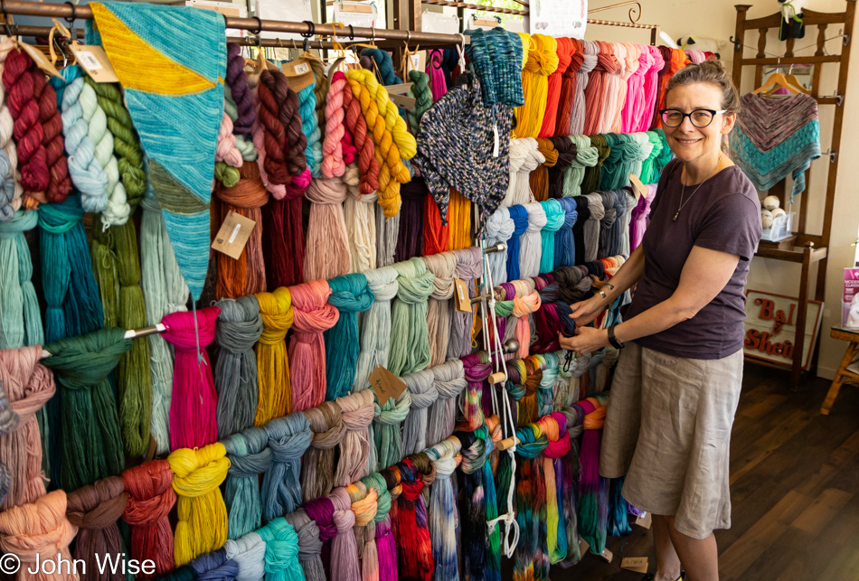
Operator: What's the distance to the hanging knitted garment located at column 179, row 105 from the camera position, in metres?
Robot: I'd say 1.880 m.
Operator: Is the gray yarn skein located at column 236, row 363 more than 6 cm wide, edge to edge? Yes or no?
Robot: yes
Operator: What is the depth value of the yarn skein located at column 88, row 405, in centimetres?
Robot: It's roughly 195.4 cm from the lens.
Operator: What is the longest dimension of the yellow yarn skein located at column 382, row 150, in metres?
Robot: That's around 0.327 m.
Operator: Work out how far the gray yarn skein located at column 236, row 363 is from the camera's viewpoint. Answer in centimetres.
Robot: The camera is 212.2 cm from the gray yarn skein located at column 236, row 363.
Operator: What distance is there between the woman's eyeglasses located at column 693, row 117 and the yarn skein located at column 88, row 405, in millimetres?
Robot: About 1538 mm, straight-line.
